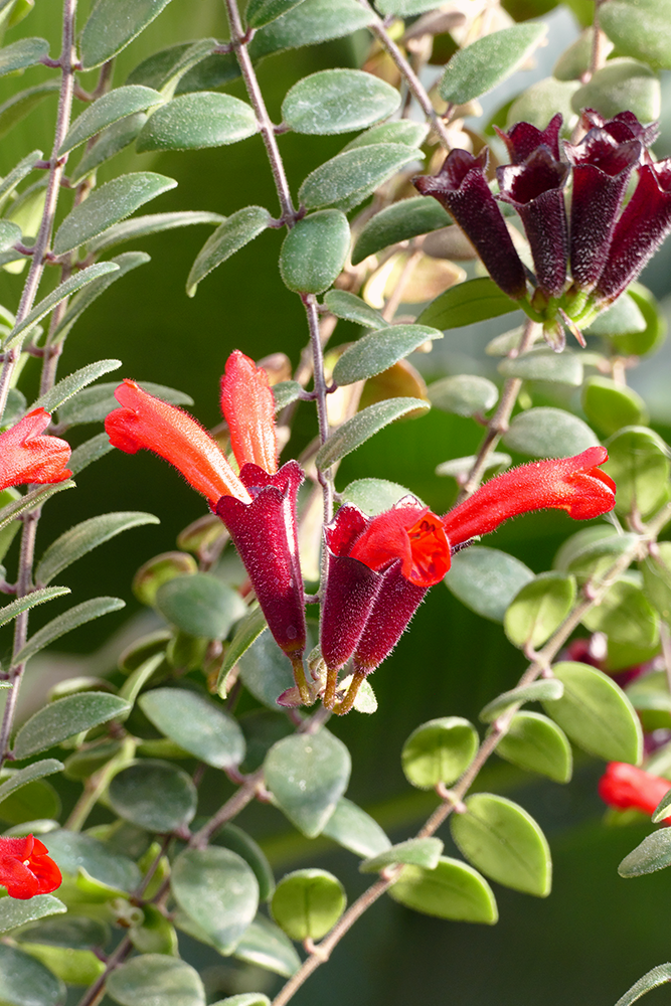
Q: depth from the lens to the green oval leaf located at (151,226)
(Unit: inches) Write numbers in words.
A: eight inches
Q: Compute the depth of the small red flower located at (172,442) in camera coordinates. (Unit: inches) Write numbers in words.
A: seven inches
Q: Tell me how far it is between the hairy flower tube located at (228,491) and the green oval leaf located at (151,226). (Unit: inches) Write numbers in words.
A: two inches
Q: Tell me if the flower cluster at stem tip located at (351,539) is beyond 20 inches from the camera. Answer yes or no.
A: no
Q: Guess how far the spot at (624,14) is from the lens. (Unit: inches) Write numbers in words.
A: nine inches
